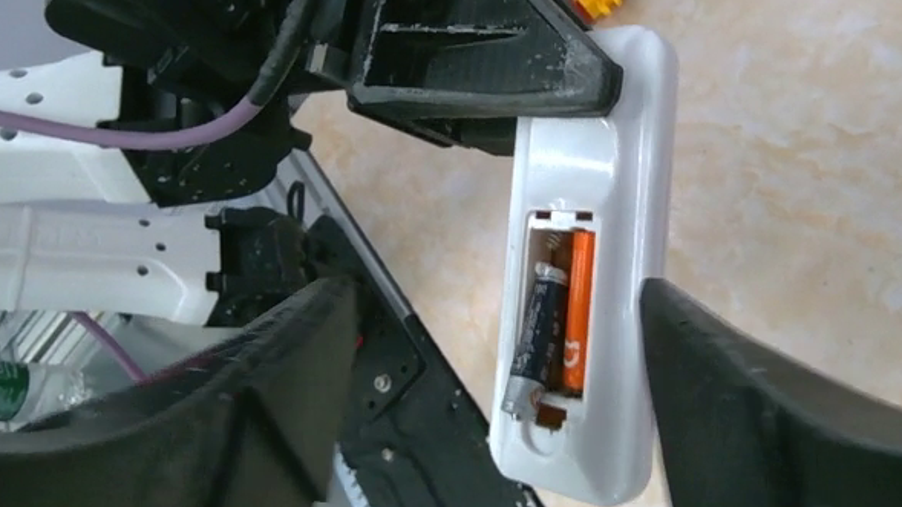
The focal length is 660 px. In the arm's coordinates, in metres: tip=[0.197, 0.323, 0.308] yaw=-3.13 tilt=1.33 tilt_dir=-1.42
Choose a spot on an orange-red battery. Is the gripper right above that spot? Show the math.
Orange-red battery: pixel (584, 238)
Where the gripper would land: (567, 327)
Gap right in the image ≈ 0.008 m
Gap up in the image ≈ 0.022 m
Image right, in the arm's axes = (cos(yaw), sin(yaw)) = (cos(-3.13), sin(-3.13)) = (-1.000, -0.012)
Image up, in the arm's axes = (-sin(yaw), cos(yaw)) = (0.012, -1.000)
Move = gap right × image right + gap up × image up = 0.008 × (-1.000, -0.012) + 0.022 × (0.012, -1.000) = (-0.008, -0.022) m
Target = tip + move = (0.197, 0.323) + (-0.008, -0.022) = (0.189, 0.301) m
Length of the move = √((-0.008)² + (-0.022)²) = 0.023 m
Lined up (within 0.02 m)? 0.023 ≥ 0.02, so no
